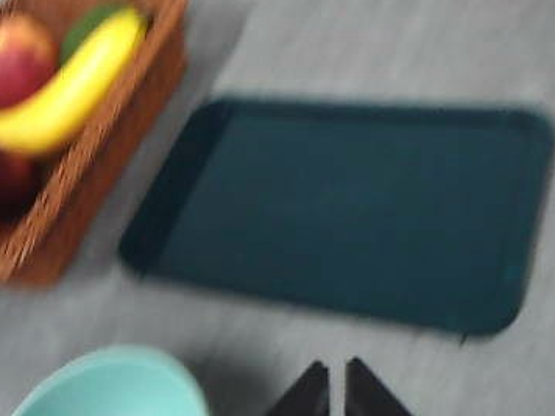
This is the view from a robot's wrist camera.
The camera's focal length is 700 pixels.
viewer distance to point x=152, y=86: 0.54 m.
depth to point x=484, y=332: 0.36 m.
distant one of point x=365, y=394, point x=222, y=111: Point x=222, y=111.
3D dist point x=456, y=116 to point x=152, y=86: 0.23 m.
point x=346, y=106 range from camera: 0.49 m.
point x=456, y=116 z distance from camera: 0.45 m.
